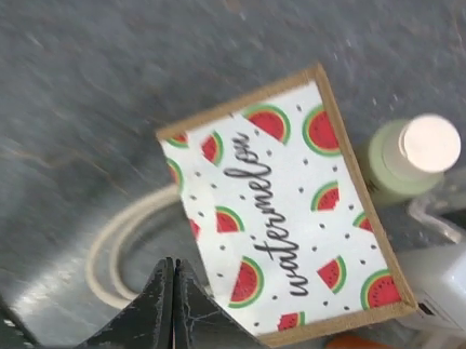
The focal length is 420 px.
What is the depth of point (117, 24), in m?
0.518
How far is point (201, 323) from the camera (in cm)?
9.0
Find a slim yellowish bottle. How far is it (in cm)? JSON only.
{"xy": [407, 158], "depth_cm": 33.3}
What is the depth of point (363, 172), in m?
0.379
